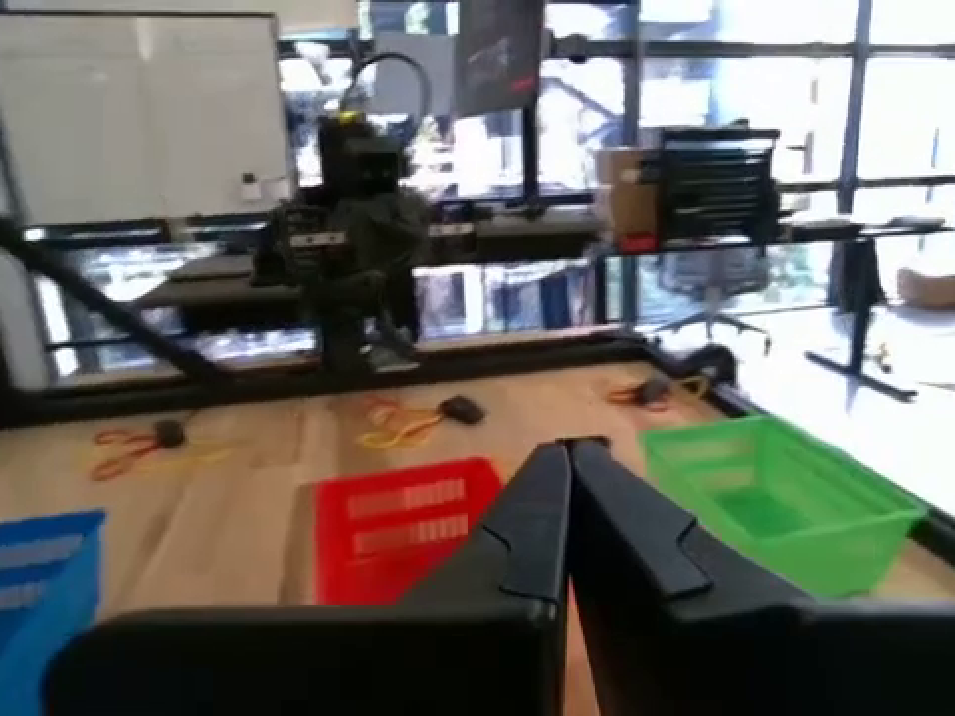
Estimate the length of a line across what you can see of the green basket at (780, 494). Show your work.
Physical size: about 16.0 cm
Opposite edges: (671, 430), (891, 562)
Apparent size = sqrt((891 - 671)^2 + (562 - 430)^2) = 257 px
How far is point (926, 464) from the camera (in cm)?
230.7
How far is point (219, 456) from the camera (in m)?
0.592
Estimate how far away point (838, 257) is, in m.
3.693
